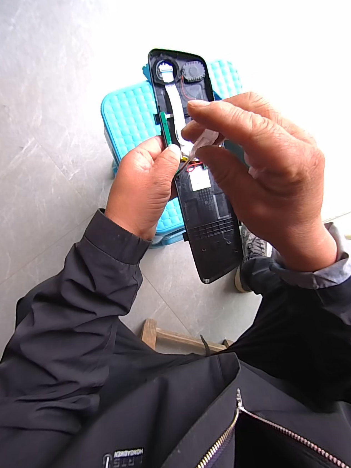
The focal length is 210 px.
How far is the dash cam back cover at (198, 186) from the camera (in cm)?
27.5
